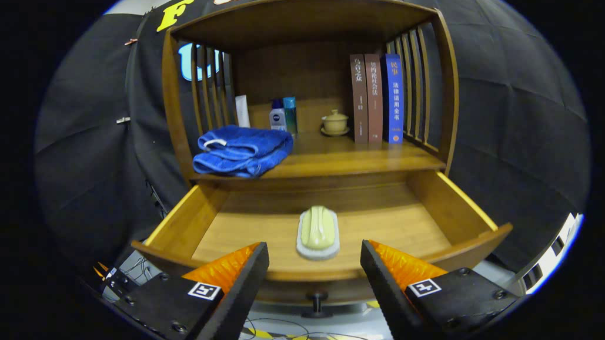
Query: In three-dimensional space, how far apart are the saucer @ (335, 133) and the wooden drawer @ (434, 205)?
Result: approximately 34.9 centimeters
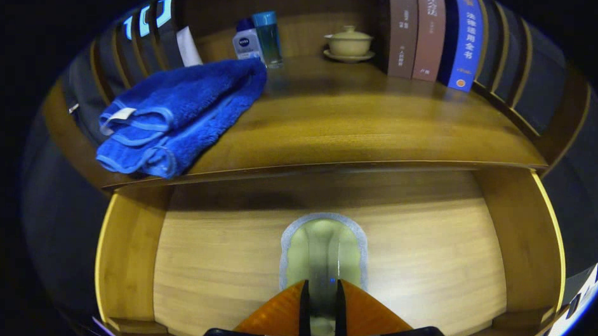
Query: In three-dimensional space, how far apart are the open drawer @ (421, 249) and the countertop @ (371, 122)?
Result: approximately 16.8 centimeters
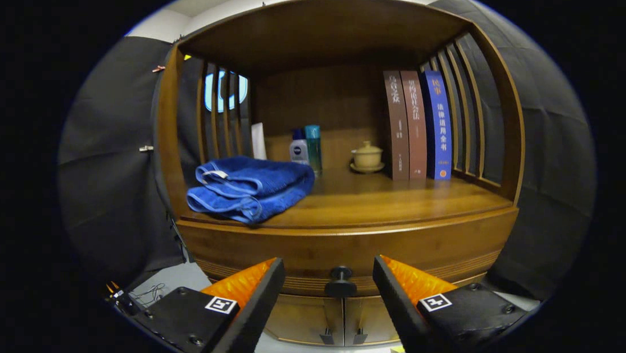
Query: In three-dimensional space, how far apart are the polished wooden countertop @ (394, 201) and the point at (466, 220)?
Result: approximately 10.9 centimeters
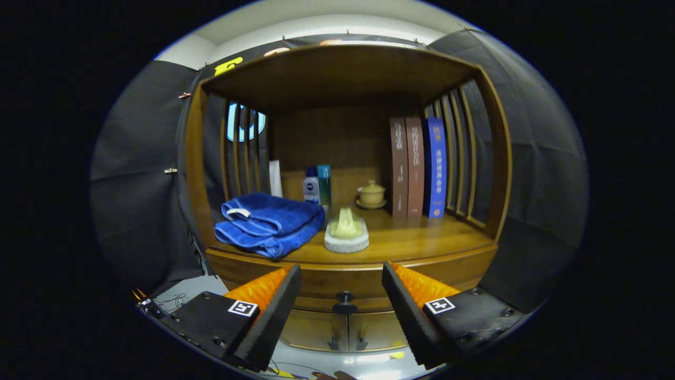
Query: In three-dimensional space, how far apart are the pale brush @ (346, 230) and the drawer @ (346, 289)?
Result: approximately 10.4 centimeters
